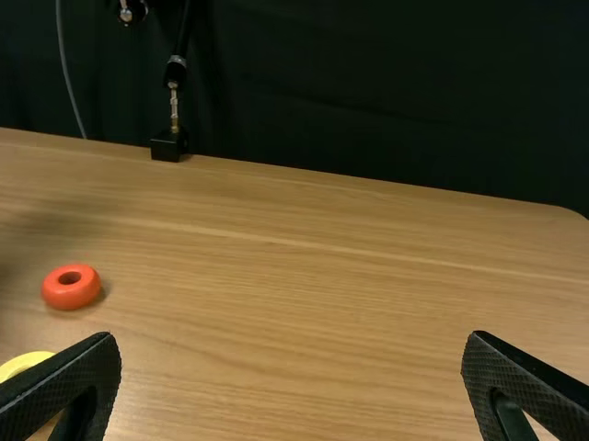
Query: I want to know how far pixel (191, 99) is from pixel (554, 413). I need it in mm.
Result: 719mm
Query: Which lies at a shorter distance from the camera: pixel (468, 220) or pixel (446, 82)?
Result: pixel (468, 220)
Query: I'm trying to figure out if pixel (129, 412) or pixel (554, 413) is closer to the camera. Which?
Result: pixel (554, 413)
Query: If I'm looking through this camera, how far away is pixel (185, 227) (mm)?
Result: 424mm
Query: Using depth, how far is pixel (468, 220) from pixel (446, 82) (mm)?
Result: 255mm
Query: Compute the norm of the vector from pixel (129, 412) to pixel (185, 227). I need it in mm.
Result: 228mm
